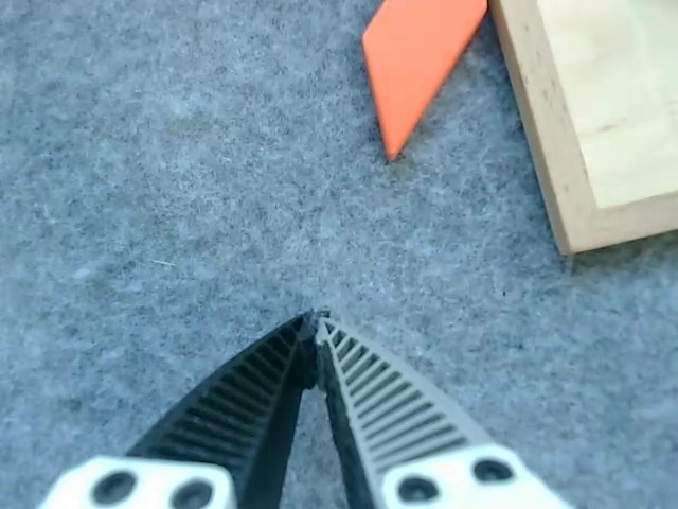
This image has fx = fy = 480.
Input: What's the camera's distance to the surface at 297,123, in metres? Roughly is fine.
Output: 0.14 metres.
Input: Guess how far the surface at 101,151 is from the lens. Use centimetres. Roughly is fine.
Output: 15 centimetres.
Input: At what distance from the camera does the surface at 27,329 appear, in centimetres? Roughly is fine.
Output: 14 centimetres.
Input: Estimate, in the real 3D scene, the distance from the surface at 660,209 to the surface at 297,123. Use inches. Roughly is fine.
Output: 4 inches.
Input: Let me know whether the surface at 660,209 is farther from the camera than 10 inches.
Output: No.
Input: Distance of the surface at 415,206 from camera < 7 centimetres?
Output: No.
